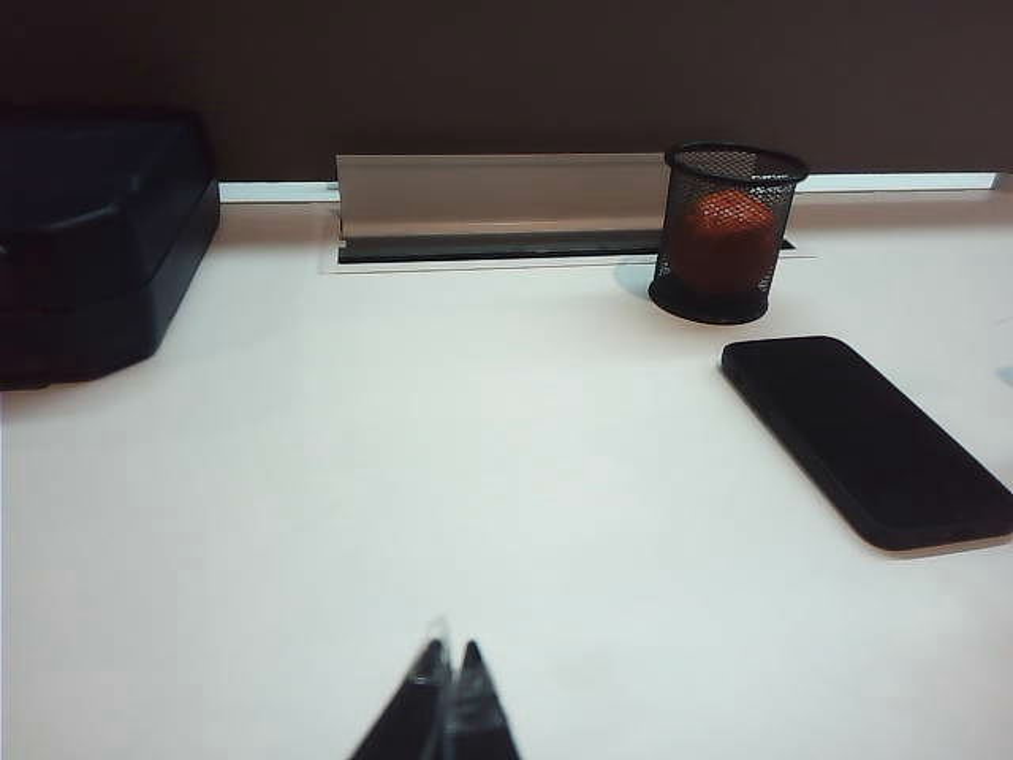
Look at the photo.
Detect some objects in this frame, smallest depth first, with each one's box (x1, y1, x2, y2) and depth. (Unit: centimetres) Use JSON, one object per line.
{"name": "black case", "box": [722, 337, 1013, 549], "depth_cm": 33.0}
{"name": "black case", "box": [0, 109, 218, 390], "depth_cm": 35.4}
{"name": "black mesh cup", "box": [649, 142, 809, 325], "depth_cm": 43.6}
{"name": "orange ball", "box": [668, 190, 779, 296], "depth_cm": 44.4}

